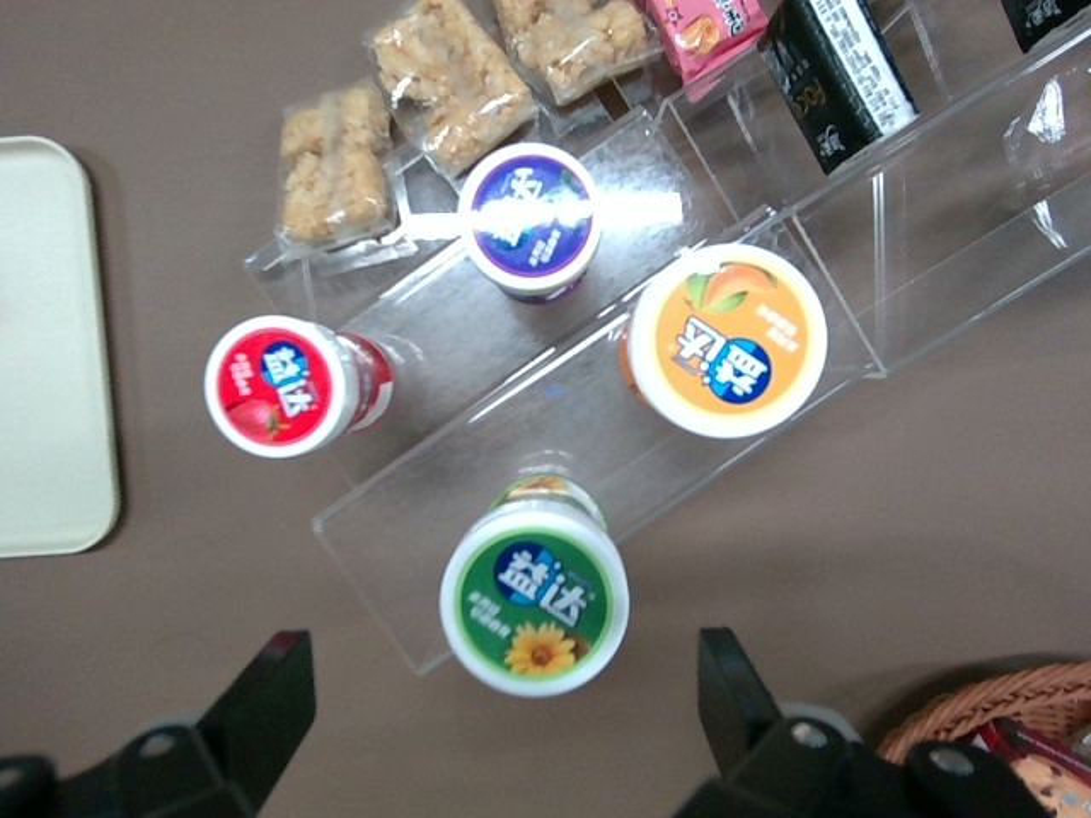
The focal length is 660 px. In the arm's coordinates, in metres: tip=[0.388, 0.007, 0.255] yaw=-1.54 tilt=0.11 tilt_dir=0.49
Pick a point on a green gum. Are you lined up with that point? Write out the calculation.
Green gum: pixel (532, 597)
Going straight down, the gripper lands at: (525, 593)
Gap right in the image ~ 0.002 m
Gap up in the image ~ -0.001 m
Image right, in the arm's axes = (cos(yaw), sin(yaw)) = (cos(-1.54), sin(-1.54)) = (0.031, -1.000)
Image up, in the arm's axes = (-sin(yaw), cos(yaw)) = (1.000, 0.031)
Move = gap right * image right + gap up * image up = 0.002 * (0.031, -1.000) + (-0.001) * (1.000, 0.031) = (-0.001, -0.002) m
New position = tip + move = (0.388, 0.007) + (-0.001, -0.002) = (0.387, 0.005) m
Length of the move = sqrt((-0.001)**2 + (-0.002)**2) = 0.002 m
Lined up (within 0.02 m)? 0.002 < 0.02, so yes
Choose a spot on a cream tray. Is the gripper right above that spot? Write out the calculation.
Cream tray: pixel (50, 350)
Going straight down, the gripper lands at: (525, 593)
Gap right in the image ~ -0.332 m
Gap up in the image ~ 0.092 m
Image right, in the arm's axes = (cos(yaw), sin(yaw)) = (cos(-1.54), sin(-1.54)) = (0.031, -1.000)
Image up, in the arm's axes = (-sin(yaw), cos(yaw)) = (1.000, 0.031)
Move = gap right * image right + gap up * image up = -0.332 * (0.031, -1.000) + 0.092 * (1.000, 0.031) = (0.082, 0.335) m
New position = tip + move = (0.388, 0.007) + (0.082, 0.335) = (0.470, 0.342) m
Length of the move = sqrt(0.082**2 + 0.335**2) = 0.345 m
Lined up (within 0.02 m)? 0.345 >= 0.02, so no
